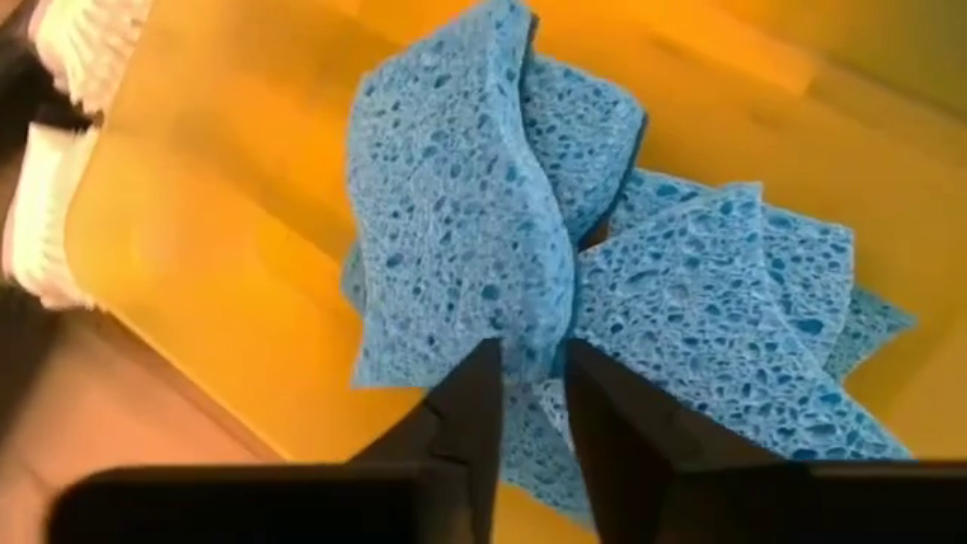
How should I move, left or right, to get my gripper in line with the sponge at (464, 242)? Left.
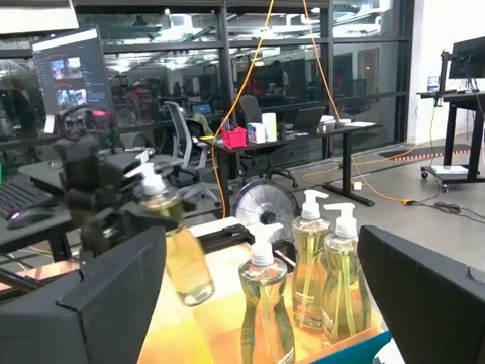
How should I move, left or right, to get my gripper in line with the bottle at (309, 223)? Right.
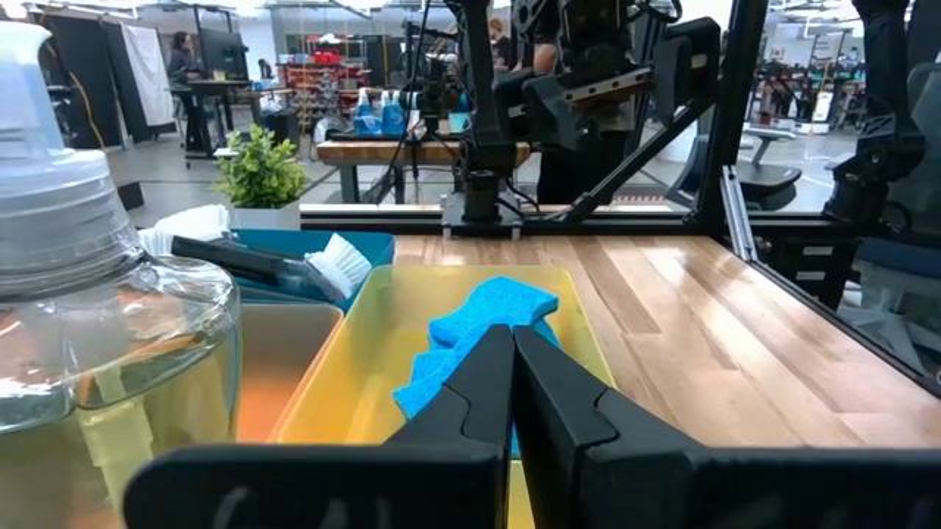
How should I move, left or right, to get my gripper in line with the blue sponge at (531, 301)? Right.
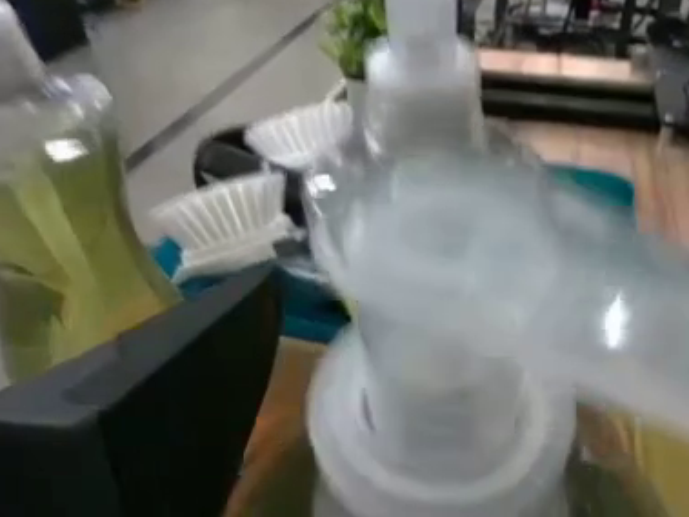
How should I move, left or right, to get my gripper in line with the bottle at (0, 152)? Left.
